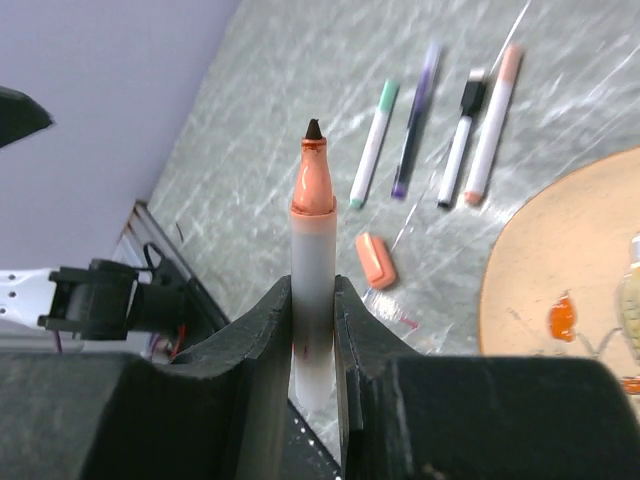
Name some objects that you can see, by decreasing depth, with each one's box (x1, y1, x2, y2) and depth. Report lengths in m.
white marker green cap: [350, 80, 399, 208], 0.361 m
purple pen: [391, 41, 441, 200], 0.337 m
orange marker cap: [355, 233, 397, 289], 0.318 m
round beige plate: [478, 148, 640, 415], 0.230 m

